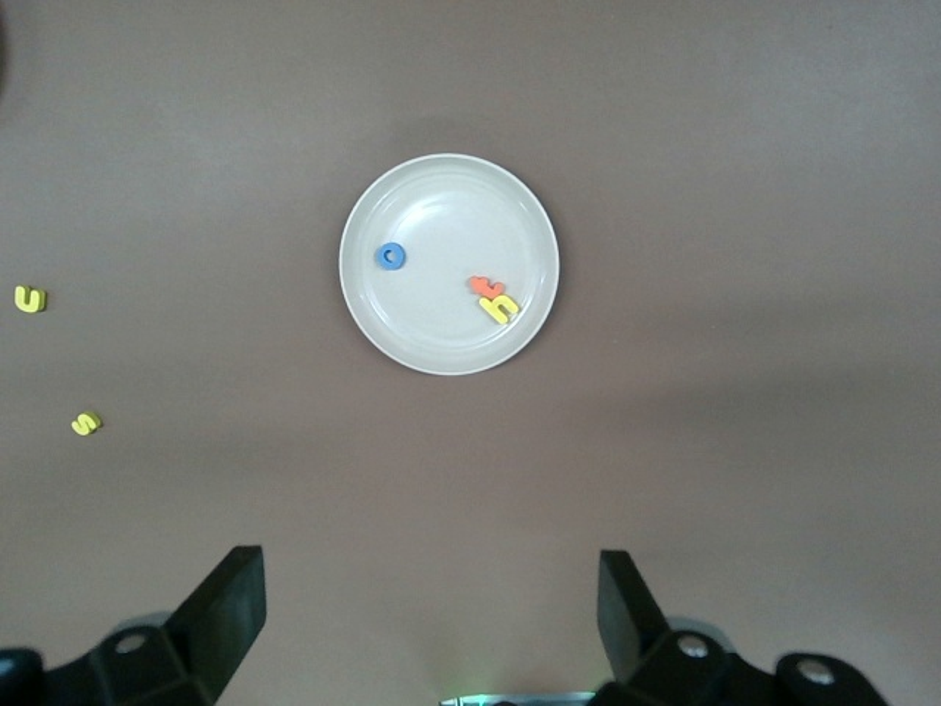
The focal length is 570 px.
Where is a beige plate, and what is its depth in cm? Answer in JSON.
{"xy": [441, 333], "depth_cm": 54.7}
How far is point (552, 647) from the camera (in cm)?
63.7
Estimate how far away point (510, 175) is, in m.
0.488
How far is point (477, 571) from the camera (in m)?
0.617
